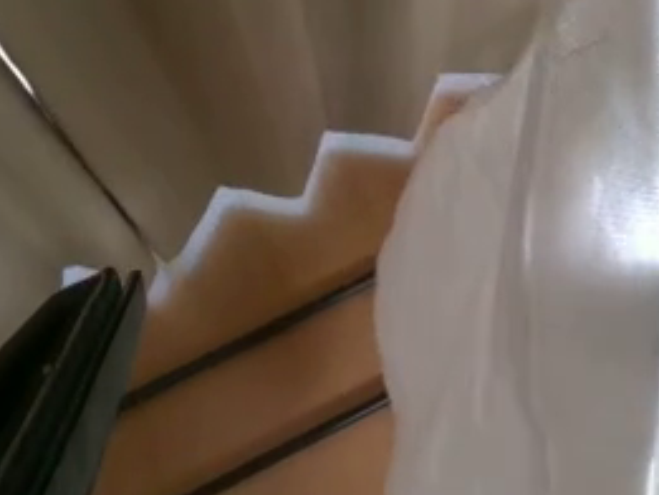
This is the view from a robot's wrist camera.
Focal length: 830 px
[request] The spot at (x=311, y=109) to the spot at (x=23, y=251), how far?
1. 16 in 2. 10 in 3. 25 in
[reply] 1.
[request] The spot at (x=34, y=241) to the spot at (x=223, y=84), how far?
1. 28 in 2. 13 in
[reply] 2.
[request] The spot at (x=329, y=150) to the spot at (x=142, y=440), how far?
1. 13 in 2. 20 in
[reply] 2.
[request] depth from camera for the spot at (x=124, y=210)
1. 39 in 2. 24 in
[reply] 1.
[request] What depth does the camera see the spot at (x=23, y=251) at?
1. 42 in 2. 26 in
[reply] 1.
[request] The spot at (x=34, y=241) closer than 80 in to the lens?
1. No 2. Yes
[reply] 2.
